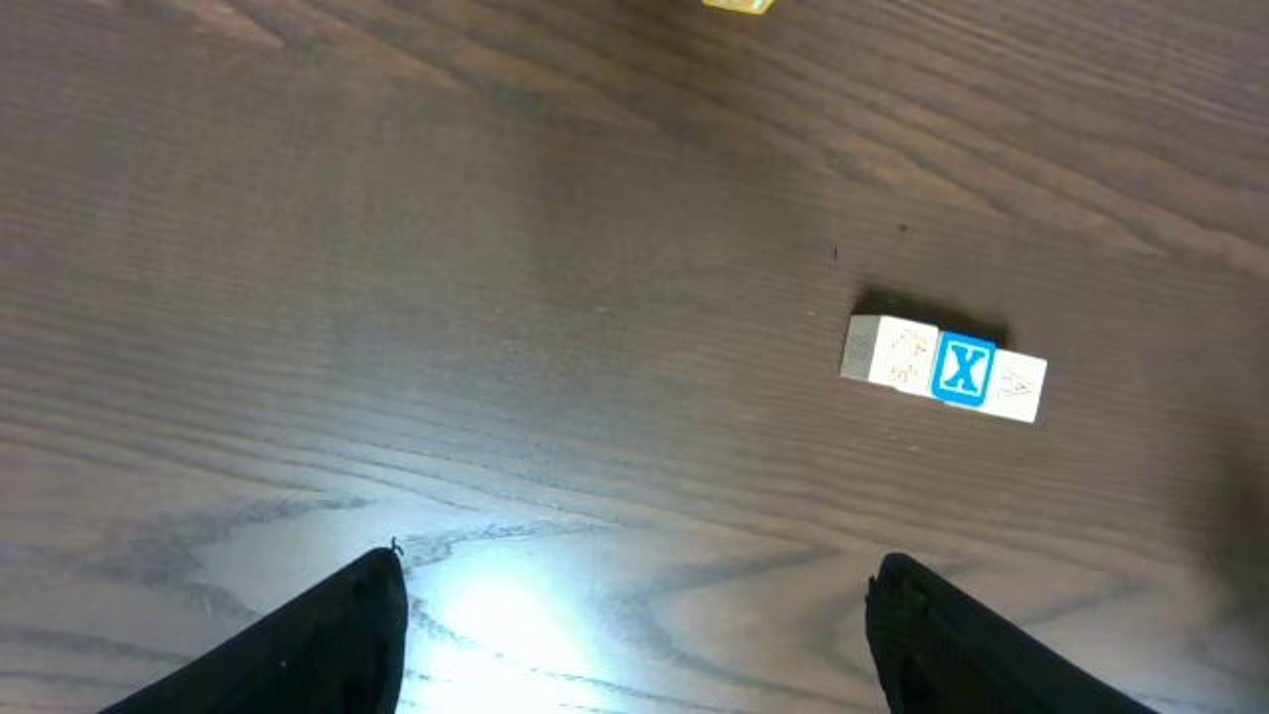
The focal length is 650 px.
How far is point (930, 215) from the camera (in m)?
0.318
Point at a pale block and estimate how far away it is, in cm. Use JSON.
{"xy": [1016, 387], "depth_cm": 29.8}
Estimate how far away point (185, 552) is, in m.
0.265
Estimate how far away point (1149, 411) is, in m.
0.349
